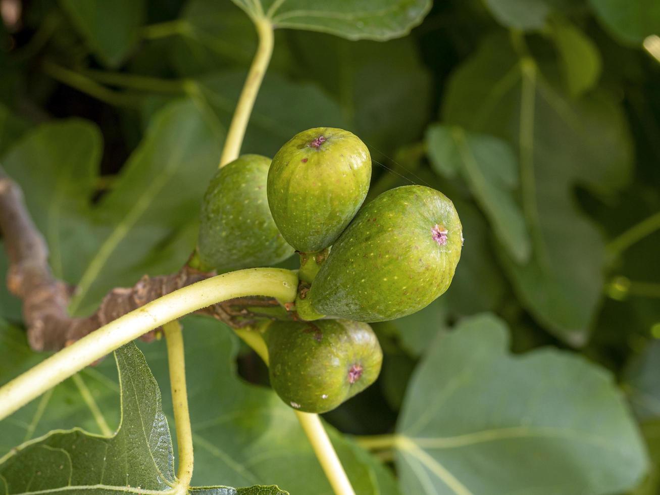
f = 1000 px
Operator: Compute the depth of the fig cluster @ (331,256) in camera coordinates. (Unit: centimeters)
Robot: Approx. 26.7 cm.
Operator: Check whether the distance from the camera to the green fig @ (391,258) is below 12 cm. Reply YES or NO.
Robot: NO.
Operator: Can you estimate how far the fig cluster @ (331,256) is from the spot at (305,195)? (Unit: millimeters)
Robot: Approx. 20 mm.
